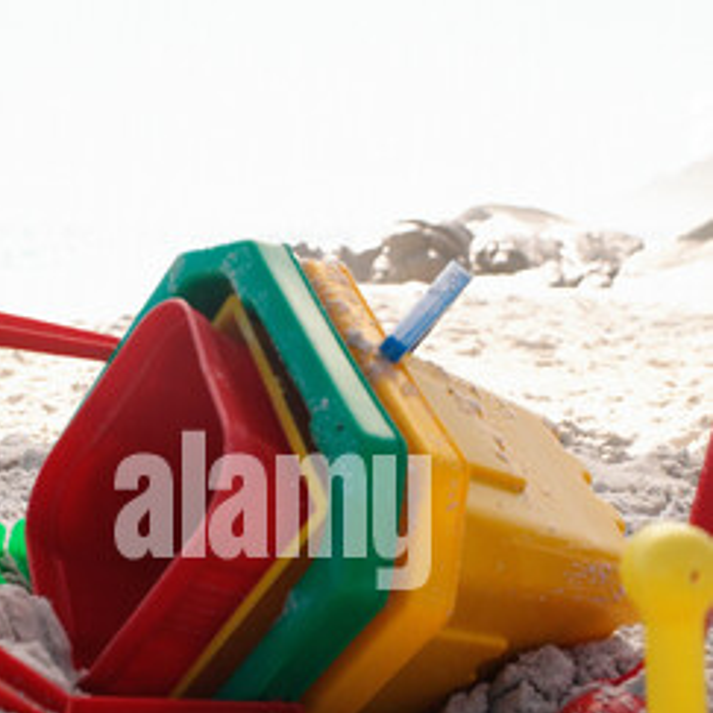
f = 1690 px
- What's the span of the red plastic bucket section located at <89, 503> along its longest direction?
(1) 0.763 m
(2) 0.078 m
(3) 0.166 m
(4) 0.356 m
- 3
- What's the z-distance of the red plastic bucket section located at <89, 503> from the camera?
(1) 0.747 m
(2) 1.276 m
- 1
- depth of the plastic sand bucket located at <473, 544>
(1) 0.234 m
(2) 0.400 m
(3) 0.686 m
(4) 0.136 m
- 3
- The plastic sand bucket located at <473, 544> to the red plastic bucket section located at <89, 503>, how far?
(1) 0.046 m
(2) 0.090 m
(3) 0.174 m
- 3
